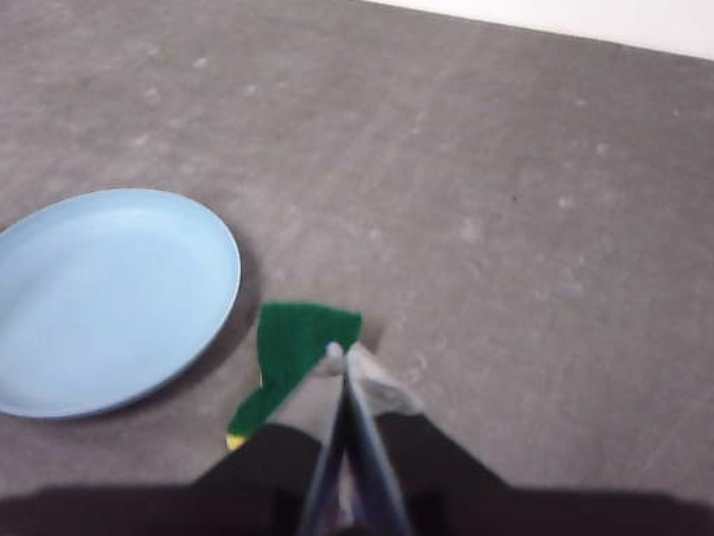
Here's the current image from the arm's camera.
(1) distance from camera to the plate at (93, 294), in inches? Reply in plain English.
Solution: Along the camera's viewing axis, the plate at (93, 294) is 18.1 inches out.
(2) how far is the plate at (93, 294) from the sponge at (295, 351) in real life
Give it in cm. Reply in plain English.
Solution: The distance separating the sponge at (295, 351) and the plate at (93, 294) is roughly 17.4 centimetres.
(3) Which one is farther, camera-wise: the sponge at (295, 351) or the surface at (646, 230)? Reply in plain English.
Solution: Depth comparison of the sponge at (295, 351) and the surface at (646, 230): the farther is the surface at (646, 230).
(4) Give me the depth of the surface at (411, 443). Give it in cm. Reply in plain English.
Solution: Measured from the camera, the surface at (411, 443) is 9.2 centimetres away.
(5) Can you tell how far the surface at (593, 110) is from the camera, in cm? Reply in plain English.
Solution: The depth of the surface at (593, 110) is 60.7 centimetres.
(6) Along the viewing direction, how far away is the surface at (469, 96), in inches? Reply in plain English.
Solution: The camera is separated from the surface at (469, 96) by 24.7 inches.
